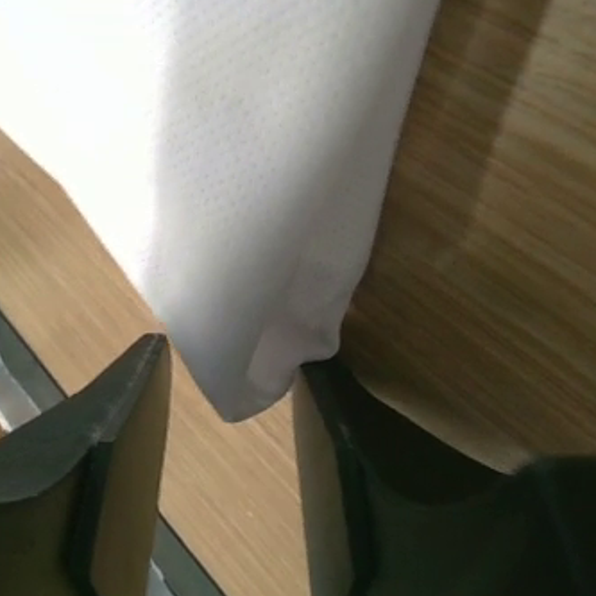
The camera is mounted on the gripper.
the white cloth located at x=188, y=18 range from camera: 0.10 meters.
